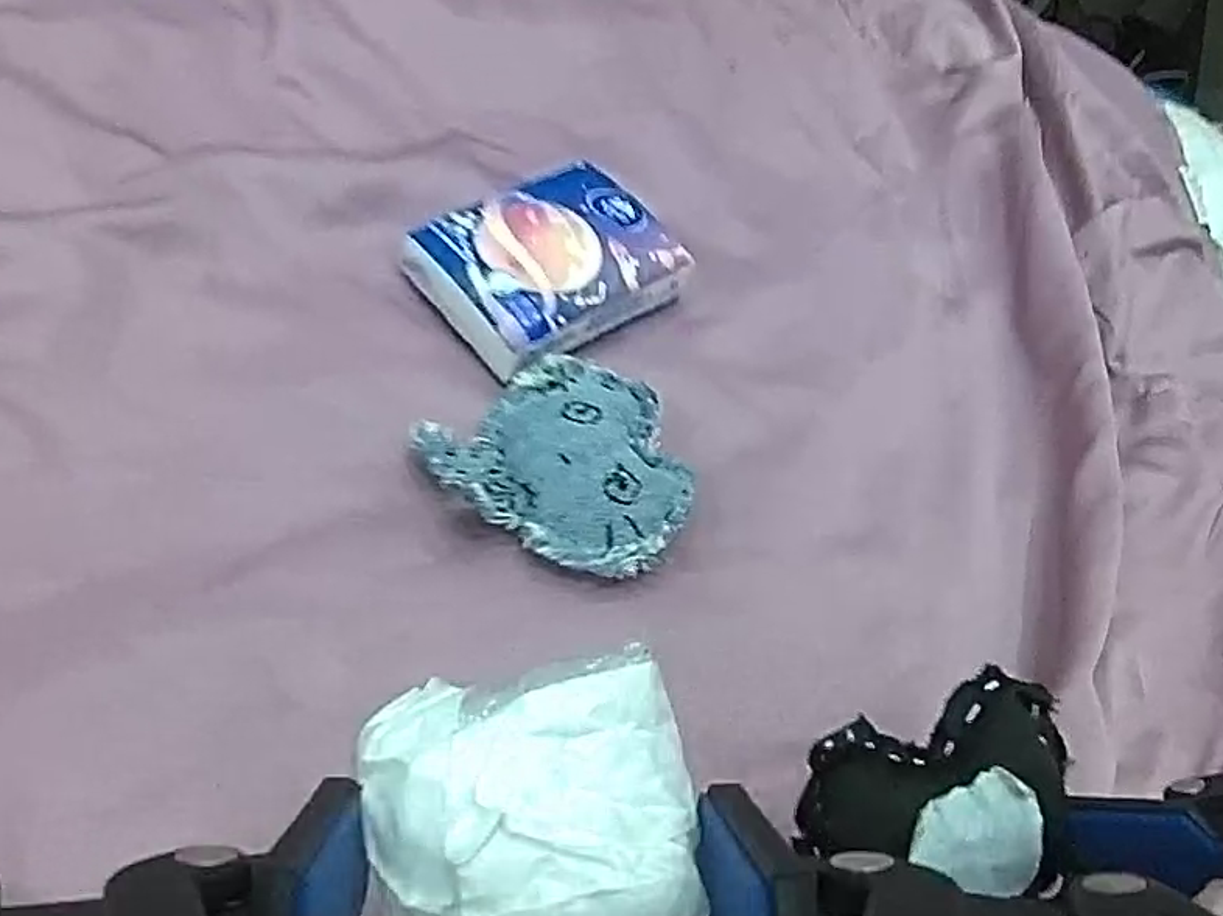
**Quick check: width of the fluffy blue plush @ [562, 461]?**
60 mm

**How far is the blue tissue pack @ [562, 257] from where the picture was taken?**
333 mm

